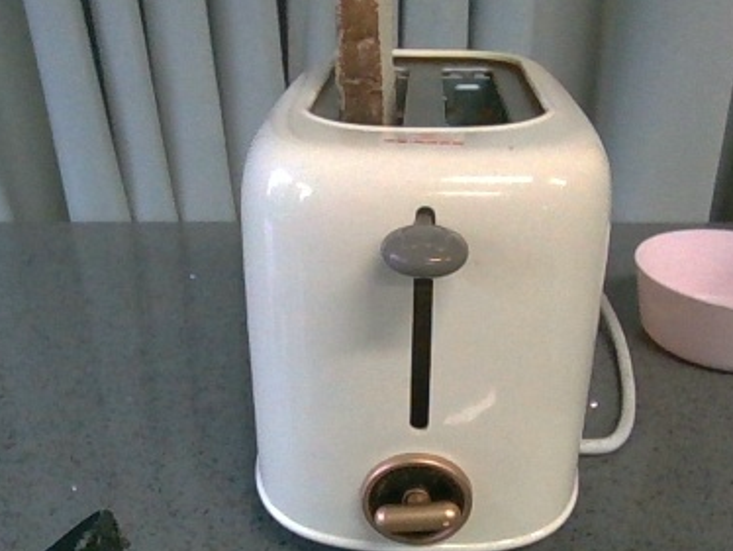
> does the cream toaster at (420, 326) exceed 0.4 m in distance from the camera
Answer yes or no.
no
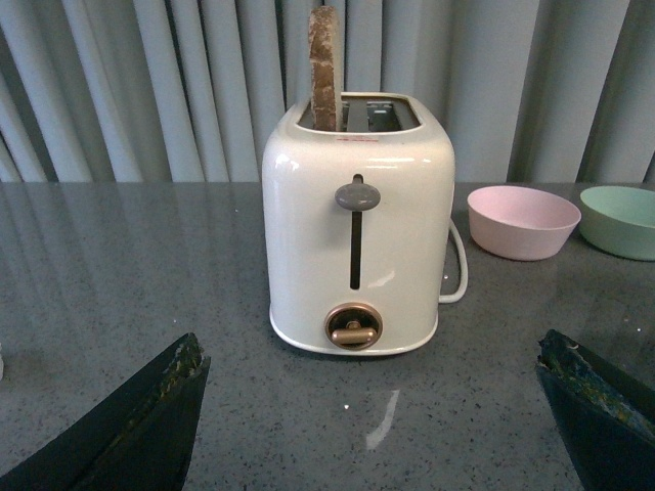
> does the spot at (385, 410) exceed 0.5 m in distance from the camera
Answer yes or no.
no
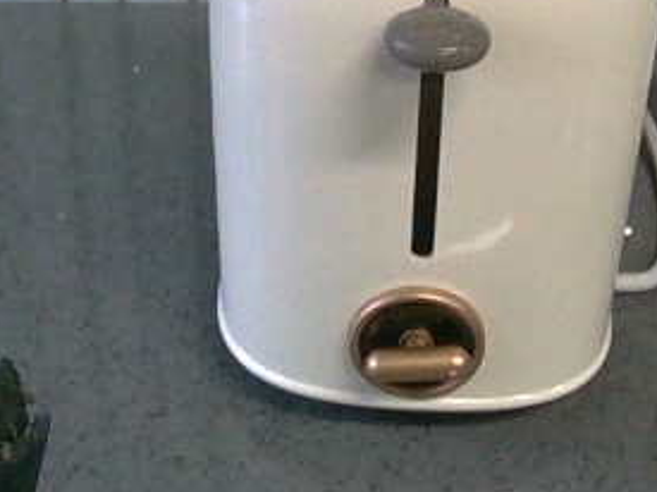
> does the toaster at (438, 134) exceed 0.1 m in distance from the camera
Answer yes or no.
yes
